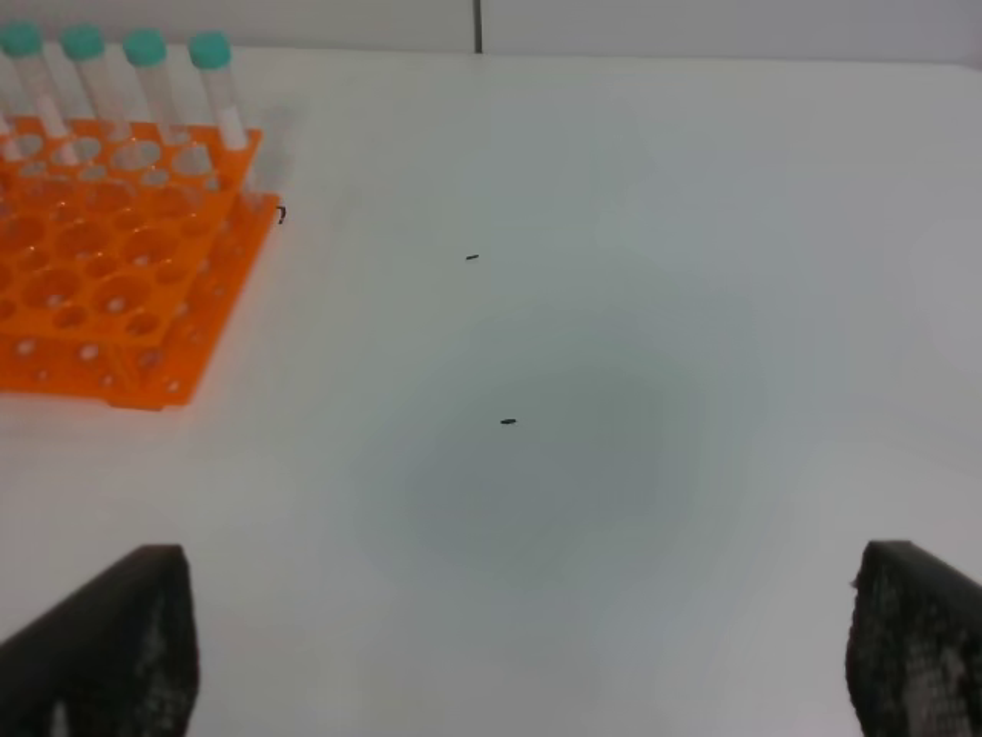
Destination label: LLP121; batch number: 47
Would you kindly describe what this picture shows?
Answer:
A pale, mostly empty tabletop is seen from above, with an orange rack holding clear tubes with teal caps at the upper left and dark, blurry gripper fingers in the bottom corners.
Check whether the rack seen at [108, 261] lies right of the TCP. Answer in JSON.
Answer:
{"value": false}
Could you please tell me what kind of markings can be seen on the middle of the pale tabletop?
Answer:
Small dark dashes
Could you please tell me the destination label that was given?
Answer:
LLP121
